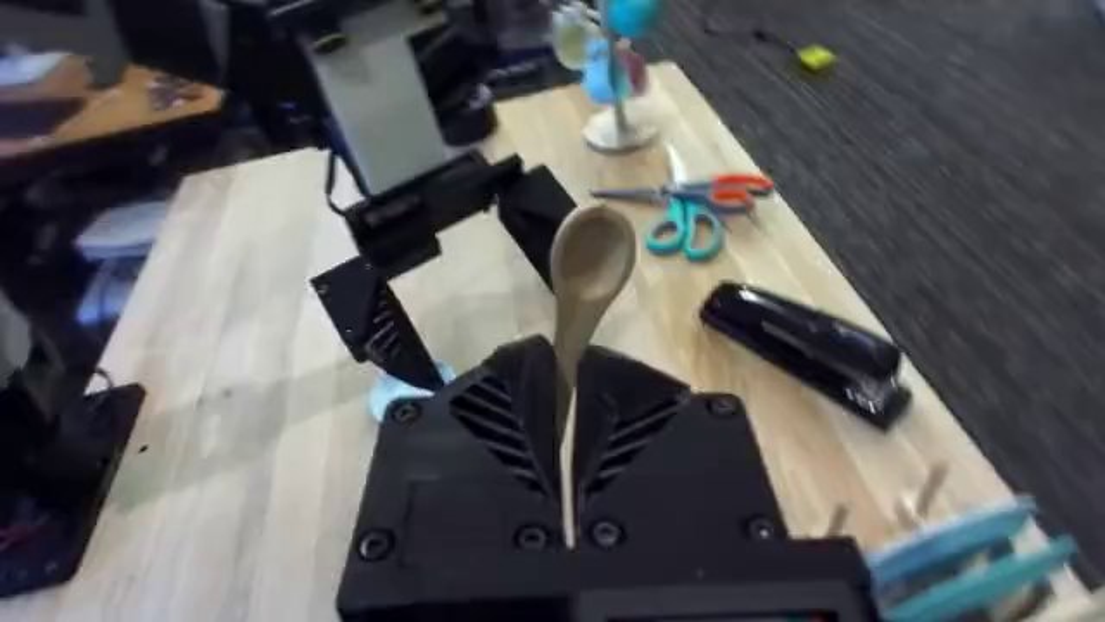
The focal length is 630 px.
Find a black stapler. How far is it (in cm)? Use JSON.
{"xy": [841, 360], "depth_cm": 48.6}
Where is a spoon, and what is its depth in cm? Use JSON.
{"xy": [593, 261], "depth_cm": 20.1}
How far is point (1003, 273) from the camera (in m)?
1.718
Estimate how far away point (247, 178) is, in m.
0.922
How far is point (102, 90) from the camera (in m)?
1.399
